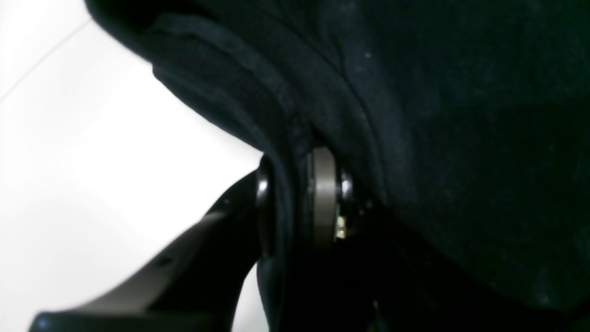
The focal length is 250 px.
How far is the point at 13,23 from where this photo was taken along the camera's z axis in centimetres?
19.8

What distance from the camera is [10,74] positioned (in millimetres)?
206

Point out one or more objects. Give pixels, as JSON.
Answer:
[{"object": "t-shirt", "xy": [415, 115]}]
